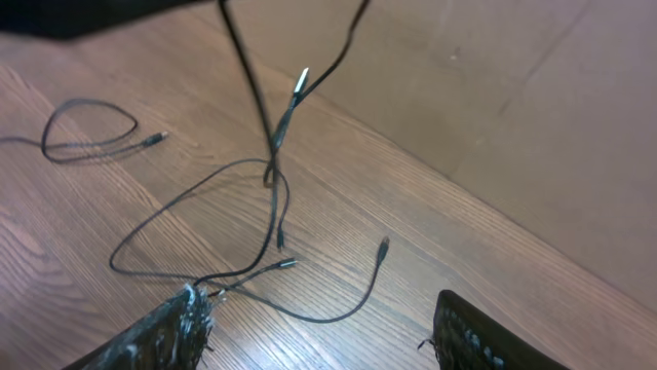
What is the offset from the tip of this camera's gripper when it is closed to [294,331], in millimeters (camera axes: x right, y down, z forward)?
(-45, 176, 379)

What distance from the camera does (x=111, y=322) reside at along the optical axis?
18.01 inches

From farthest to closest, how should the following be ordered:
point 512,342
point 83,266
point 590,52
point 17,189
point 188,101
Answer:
point 188,101
point 17,189
point 83,266
point 590,52
point 512,342

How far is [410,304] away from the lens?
0.507 m

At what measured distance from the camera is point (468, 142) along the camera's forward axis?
0.555 metres

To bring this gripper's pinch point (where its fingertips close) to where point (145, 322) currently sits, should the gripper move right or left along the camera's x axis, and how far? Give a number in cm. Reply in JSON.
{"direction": "left", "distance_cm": 3.8}

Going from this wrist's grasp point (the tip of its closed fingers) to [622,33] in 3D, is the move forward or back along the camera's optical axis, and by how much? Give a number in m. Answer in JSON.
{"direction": "forward", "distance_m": 0.249}

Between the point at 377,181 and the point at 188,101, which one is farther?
the point at 188,101

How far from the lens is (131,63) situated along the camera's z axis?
2.340 ft

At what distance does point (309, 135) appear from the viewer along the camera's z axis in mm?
658

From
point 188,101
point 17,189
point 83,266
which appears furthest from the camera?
point 188,101

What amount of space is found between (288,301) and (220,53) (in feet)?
1.862

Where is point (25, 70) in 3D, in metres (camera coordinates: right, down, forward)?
(-0.615, -0.231, 0.675)

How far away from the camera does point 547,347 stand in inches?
19.41

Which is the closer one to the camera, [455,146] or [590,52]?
[590,52]

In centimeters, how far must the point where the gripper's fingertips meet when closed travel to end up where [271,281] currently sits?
43.5

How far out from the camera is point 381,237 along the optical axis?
560mm

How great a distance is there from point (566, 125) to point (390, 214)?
28.4 cm

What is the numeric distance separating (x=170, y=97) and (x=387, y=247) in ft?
1.700

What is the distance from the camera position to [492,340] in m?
0.065

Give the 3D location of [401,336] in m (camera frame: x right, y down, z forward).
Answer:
(0.111, 0.223, 0.483)

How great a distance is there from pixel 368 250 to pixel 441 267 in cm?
12.4

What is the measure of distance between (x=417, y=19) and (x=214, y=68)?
1.492 feet

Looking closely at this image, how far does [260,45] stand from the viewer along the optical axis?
742 millimetres

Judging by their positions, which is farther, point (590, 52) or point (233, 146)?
point (233, 146)

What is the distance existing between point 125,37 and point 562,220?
954mm

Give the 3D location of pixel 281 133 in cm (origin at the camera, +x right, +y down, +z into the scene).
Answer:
(-8.5, -9.7, 64.7)
